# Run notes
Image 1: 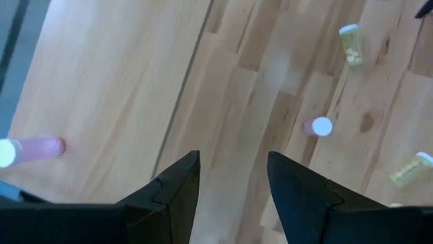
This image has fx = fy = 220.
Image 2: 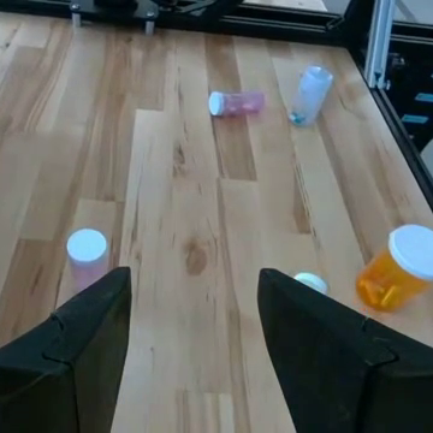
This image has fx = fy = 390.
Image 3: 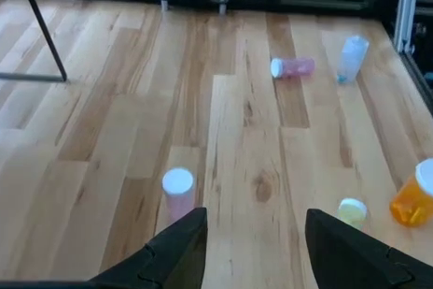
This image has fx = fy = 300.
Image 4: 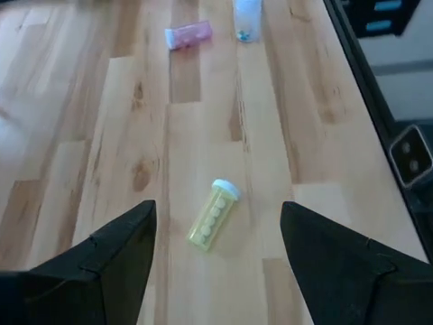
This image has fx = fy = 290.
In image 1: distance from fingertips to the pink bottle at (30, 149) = 8.9 inches.
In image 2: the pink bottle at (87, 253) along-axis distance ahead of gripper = 5.4 inches.
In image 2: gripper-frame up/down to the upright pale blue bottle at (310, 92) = Up: 1.6 inches.
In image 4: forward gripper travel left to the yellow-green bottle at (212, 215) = 6.0 inches.
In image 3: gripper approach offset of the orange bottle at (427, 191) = 6.0 inches.
